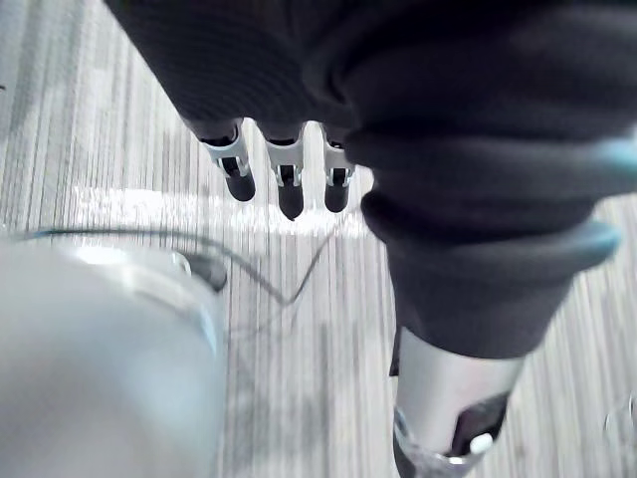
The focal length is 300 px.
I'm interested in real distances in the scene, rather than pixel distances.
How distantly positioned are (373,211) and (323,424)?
23.46 inches

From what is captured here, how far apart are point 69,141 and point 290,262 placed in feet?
1.32

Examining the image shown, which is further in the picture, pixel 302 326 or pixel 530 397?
pixel 530 397

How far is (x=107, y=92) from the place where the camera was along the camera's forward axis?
1.638ft

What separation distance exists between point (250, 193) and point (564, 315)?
3.205 feet

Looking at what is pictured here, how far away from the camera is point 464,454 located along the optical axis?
0.292 ft

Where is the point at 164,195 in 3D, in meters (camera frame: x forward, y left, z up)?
(0.509, 0.277, 0.090)

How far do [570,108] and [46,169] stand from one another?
0.63m

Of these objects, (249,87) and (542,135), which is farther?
(249,87)

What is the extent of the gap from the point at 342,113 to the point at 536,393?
943mm

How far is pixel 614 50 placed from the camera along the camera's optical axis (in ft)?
0.12

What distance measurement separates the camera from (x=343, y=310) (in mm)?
594

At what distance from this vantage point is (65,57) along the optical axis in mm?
484

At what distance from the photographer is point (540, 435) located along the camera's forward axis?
732mm

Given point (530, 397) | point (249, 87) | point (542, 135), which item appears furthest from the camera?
point (530, 397)

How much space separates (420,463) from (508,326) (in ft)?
0.23

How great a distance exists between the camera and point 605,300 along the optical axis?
916mm

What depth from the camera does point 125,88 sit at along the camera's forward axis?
50.9 cm

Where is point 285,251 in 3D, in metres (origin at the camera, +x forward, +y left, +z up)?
(0.569, 0.081, -0.005)

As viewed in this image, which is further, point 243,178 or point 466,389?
point 243,178

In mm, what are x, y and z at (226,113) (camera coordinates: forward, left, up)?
(75, 25, 34)

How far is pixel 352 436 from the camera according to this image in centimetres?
57.1

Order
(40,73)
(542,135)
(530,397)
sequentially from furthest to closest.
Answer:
1. (530,397)
2. (40,73)
3. (542,135)
